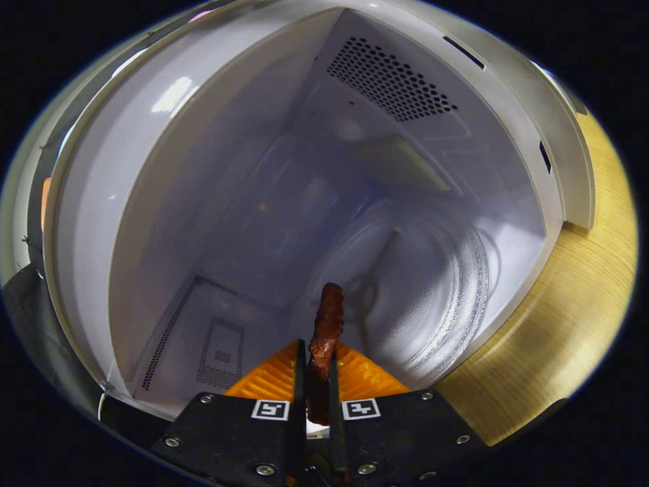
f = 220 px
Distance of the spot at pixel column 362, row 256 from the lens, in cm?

It's about 23.2 cm away.

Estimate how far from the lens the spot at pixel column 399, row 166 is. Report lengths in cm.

The spot at pixel column 399, row 166 sits about 17.2 cm away.

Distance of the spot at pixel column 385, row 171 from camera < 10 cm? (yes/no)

no

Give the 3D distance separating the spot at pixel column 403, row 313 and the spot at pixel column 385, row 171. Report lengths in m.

Looks like 0.150 m.

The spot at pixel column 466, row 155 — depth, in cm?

I'd estimate 9.5 cm.

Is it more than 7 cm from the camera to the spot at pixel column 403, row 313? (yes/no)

yes

